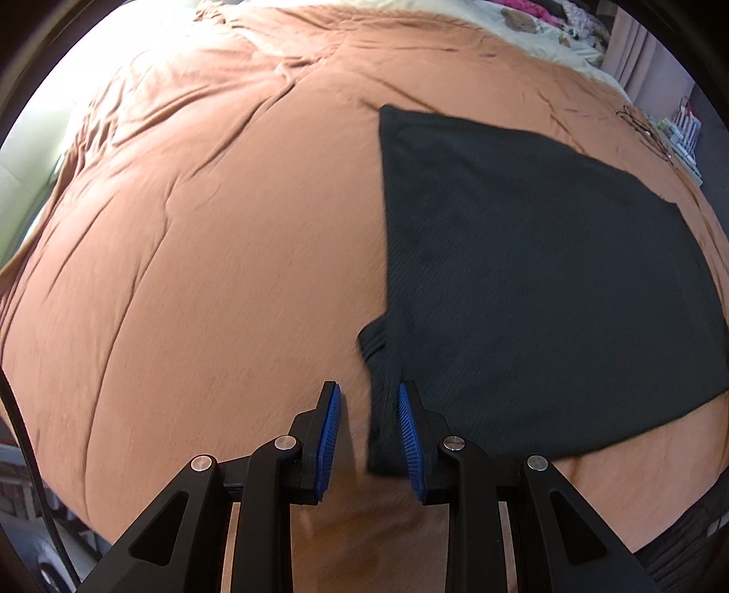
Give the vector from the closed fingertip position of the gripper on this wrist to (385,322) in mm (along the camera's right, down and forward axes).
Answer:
(10, -31, 4)

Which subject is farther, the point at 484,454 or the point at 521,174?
the point at 521,174

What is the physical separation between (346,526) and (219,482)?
0.215 feet

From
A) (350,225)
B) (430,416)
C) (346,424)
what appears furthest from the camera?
(350,225)

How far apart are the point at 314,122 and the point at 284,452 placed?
0.27 m

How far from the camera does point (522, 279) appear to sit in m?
0.14

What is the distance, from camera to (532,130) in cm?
23.9

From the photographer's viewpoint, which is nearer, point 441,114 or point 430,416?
point 430,416

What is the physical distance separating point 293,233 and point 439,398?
120 millimetres

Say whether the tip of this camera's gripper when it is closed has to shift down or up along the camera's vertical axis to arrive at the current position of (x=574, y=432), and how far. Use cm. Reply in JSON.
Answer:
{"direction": "down", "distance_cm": 2.6}

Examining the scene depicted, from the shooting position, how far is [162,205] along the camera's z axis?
0.17 m

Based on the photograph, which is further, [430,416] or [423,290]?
[423,290]

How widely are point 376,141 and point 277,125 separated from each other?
0.10 meters

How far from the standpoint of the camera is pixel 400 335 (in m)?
0.13

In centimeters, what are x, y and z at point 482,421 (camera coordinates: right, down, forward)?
(5.2, 4.7, 11.1)

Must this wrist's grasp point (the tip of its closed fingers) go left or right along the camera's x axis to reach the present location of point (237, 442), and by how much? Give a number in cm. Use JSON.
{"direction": "left", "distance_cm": 5.8}

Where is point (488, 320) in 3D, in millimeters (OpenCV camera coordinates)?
(62, 2, 132)

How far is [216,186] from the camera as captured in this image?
7.06 inches

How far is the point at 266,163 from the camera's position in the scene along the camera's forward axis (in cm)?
18.9

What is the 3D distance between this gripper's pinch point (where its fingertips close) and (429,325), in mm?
43

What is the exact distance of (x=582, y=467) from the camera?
0.333 feet

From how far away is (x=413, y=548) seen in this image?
0.302ft

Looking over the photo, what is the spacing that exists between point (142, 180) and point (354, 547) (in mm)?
344

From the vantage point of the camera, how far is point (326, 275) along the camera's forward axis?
0.14 metres

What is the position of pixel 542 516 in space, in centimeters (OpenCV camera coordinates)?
(4.0, 4.5, 4.2)

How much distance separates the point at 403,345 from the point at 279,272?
0.250ft

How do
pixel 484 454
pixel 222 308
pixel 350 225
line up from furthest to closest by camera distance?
pixel 350 225 > pixel 222 308 > pixel 484 454
